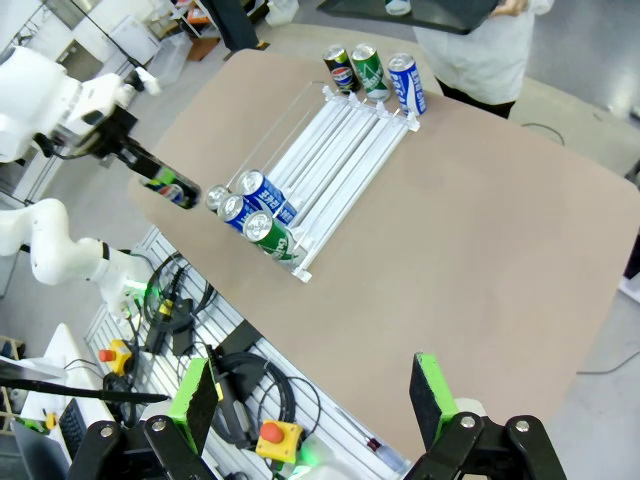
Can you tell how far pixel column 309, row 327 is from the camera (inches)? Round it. It's about 24 inches away.
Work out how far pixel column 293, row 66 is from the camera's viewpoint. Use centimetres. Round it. I'd say 90 centimetres.
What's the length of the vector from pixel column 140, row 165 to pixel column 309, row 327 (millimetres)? About 380 millimetres apart.
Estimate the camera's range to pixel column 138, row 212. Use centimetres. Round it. 248 centimetres.
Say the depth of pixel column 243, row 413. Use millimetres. Pixel column 243, row 413 sits about 720 millimetres away.
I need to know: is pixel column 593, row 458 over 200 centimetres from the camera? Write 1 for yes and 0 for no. 0
